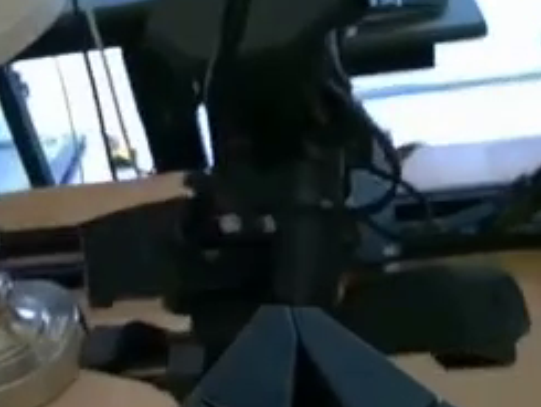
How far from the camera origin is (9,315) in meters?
0.547

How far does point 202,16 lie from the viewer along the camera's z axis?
0.243 meters

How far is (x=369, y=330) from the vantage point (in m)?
0.232

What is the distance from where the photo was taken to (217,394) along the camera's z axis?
0.076 metres

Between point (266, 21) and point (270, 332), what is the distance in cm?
16.4

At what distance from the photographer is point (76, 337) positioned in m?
0.570

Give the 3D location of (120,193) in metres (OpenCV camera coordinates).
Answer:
(-0.168, -0.011, 0.781)

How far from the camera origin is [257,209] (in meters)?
0.271

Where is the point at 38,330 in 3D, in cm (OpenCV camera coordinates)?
(-18.7, 10.2, 55.8)

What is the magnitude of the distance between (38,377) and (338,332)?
0.491 m

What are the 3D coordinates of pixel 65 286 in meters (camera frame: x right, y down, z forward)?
(-0.195, 0.078, 0.659)

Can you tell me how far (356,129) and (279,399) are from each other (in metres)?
0.246

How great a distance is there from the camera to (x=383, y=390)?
7.8 cm

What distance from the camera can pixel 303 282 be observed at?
0.891 ft

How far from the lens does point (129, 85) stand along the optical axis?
35.11 inches

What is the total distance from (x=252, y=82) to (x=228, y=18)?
0.078 ft

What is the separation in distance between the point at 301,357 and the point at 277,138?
0.197 meters

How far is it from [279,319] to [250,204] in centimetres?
16.8
